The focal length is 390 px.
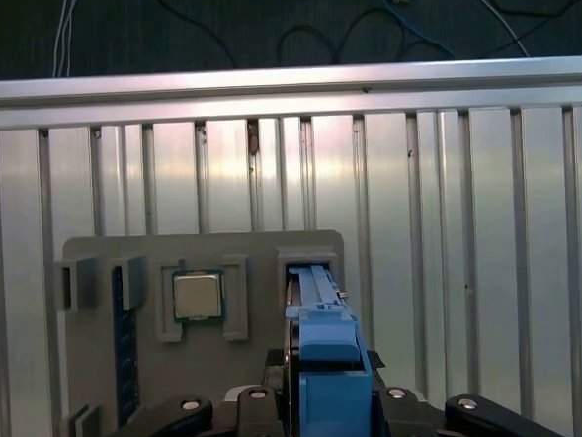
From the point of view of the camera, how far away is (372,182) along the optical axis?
296 millimetres

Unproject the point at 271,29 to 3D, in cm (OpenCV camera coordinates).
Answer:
(-5.7, -55.0, 113.1)

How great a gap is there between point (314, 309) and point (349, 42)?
1141 millimetres

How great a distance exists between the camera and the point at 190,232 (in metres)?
0.296

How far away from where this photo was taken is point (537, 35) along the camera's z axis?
3.720 feet

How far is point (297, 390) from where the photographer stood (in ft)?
0.421

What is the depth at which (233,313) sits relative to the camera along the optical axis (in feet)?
0.921

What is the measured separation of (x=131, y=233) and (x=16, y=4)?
4.171 feet

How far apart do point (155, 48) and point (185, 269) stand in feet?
3.453

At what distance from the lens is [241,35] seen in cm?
113.1

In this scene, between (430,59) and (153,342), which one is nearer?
(153,342)

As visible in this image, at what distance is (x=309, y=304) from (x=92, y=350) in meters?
0.210

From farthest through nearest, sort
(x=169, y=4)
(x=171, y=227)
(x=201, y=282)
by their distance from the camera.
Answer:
(x=169, y=4), (x=171, y=227), (x=201, y=282)

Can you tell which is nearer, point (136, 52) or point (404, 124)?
point (404, 124)

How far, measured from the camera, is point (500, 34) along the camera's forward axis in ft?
3.719

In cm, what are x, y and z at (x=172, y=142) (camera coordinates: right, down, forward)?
(-9.0, -5.7, 29.7)

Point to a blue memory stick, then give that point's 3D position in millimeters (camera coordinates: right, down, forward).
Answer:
(124,349), at (-117, 92, 275)

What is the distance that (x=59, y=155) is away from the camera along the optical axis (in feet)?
0.978
